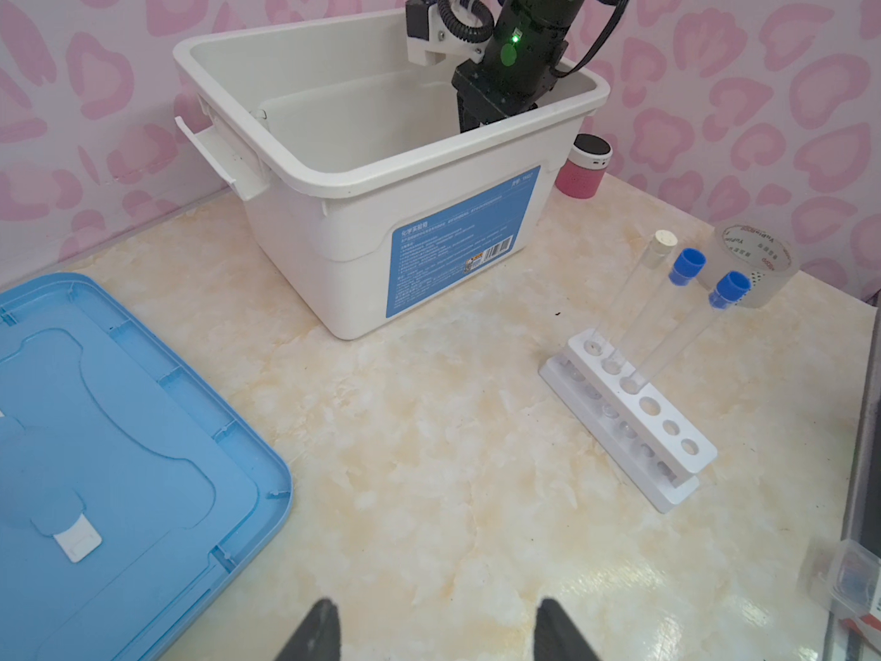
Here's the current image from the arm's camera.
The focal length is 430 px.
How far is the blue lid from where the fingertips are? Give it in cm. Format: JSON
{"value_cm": 36.2}
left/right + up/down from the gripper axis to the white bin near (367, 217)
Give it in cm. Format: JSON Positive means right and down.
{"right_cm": -4.2, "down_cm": -4.8}
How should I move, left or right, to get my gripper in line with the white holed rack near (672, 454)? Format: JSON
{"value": "right"}
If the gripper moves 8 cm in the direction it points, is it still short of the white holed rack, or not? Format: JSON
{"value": true}
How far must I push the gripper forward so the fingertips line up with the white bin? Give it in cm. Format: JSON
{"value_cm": 25.6}
